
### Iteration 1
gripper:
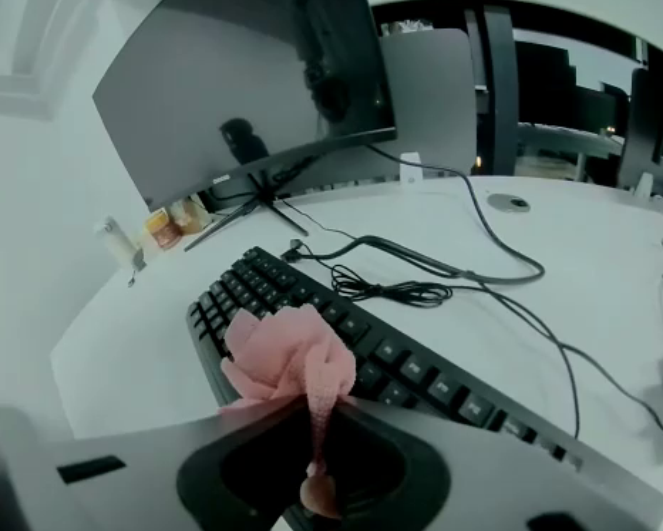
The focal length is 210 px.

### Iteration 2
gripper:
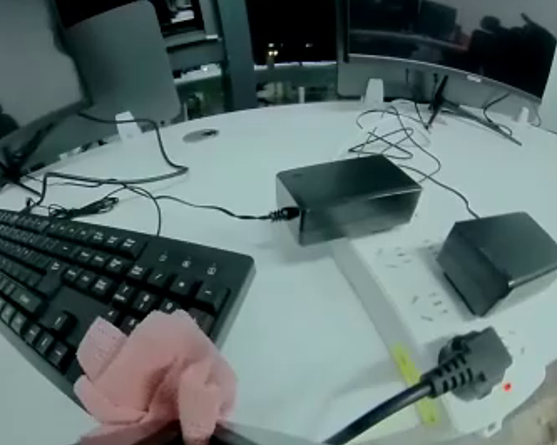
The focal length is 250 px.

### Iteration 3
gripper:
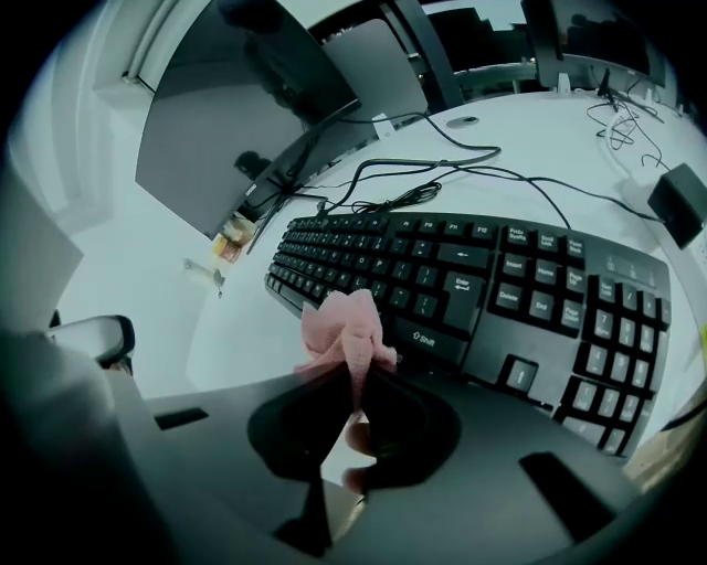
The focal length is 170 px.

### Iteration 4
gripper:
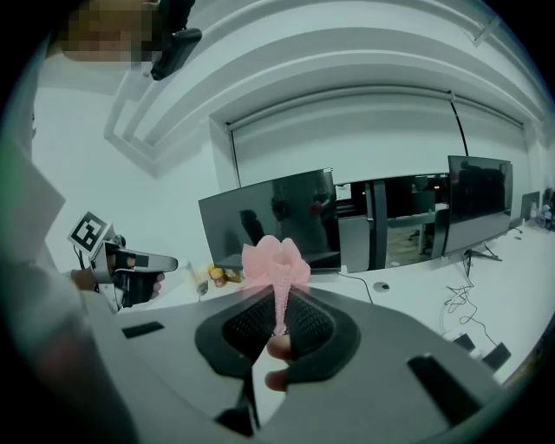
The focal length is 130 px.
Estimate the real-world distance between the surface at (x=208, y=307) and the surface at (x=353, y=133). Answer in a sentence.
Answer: Taking depth into account, the surface at (x=208, y=307) and the surface at (x=353, y=133) are 93 cm apart.
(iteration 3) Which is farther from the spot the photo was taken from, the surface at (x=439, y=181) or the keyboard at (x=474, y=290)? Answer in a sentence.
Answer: Seen from the camera, of the surface at (x=439, y=181) and the keyboard at (x=474, y=290) the further one is the surface at (x=439, y=181).
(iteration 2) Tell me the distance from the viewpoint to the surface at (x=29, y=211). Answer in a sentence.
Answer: The distance from the camera to the surface at (x=29, y=211) is 28 cm.
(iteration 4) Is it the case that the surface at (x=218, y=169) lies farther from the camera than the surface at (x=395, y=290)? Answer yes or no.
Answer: Yes.
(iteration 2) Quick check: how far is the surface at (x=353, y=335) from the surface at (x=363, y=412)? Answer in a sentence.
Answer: The distance separating the surface at (x=353, y=335) and the surface at (x=363, y=412) is roughly 5 cm.
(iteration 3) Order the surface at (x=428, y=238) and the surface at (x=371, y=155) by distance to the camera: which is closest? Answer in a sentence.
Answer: Of the surface at (x=428, y=238) and the surface at (x=371, y=155), the camera is closer to the surface at (x=428, y=238).
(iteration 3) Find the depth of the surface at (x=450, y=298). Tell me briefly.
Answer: The depth of the surface at (x=450, y=298) is 9 cm.
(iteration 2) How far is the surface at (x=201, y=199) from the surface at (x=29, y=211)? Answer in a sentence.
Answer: The surface at (x=201, y=199) and the surface at (x=29, y=211) sit about 29 cm from each other.
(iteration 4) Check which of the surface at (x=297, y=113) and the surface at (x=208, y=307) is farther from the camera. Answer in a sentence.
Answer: Between the surface at (x=297, y=113) and the surface at (x=208, y=307), the one lying at greater depth is the surface at (x=297, y=113).
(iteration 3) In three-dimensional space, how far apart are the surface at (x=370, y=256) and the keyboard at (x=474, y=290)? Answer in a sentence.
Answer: The segment joining the surface at (x=370, y=256) and the keyboard at (x=474, y=290) has a length of 8 cm.
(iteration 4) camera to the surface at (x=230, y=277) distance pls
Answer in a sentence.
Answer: The surface at (x=230, y=277) appears at a camera distance of 68 cm.
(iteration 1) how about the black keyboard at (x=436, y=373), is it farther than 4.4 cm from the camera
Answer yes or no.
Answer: Yes.
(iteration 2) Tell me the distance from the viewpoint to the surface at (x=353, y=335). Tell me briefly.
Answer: The surface at (x=353, y=335) is at a depth of 16 cm.
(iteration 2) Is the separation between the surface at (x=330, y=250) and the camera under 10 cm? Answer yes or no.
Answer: No.
